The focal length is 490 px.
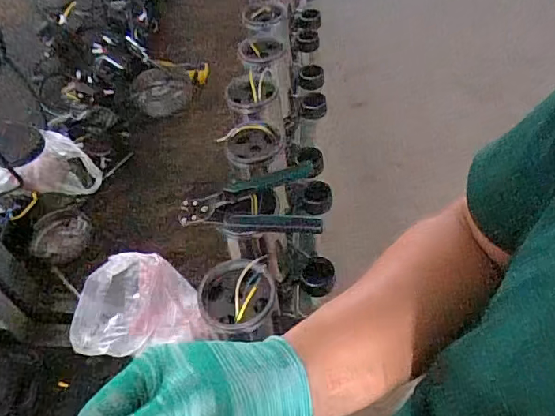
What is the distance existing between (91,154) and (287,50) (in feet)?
1.41

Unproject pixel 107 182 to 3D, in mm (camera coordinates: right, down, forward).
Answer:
(-322, -49, 930)

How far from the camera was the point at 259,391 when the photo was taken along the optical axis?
0.28 metres

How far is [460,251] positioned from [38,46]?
0.99 meters

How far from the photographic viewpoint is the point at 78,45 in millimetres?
1040

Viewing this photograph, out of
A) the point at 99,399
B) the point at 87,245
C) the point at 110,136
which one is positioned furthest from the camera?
the point at 110,136

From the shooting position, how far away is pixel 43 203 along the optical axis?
33.18 inches

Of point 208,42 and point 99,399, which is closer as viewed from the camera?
point 99,399

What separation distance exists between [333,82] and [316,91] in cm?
8.7

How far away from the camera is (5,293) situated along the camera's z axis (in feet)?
2.31

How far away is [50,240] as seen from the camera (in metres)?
0.83

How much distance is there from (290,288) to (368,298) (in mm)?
382

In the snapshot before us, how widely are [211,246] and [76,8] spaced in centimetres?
74.4

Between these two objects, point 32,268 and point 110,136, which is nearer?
point 32,268

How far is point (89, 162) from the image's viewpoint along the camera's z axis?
89.5 cm

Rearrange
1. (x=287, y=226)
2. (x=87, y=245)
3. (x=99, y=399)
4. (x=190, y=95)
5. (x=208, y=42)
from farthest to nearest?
(x=208, y=42) > (x=190, y=95) > (x=87, y=245) > (x=287, y=226) > (x=99, y=399)

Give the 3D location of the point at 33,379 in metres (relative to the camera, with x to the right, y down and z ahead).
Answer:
(-0.337, 0.236, 0.697)

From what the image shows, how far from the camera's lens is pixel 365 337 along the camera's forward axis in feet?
1.12

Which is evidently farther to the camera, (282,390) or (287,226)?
(287,226)

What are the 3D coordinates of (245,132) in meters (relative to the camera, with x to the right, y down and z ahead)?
(-0.047, -0.115, 0.730)

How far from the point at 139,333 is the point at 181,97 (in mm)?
612

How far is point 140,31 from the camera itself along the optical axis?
1.25 meters

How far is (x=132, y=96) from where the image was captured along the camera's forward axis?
3.407 ft
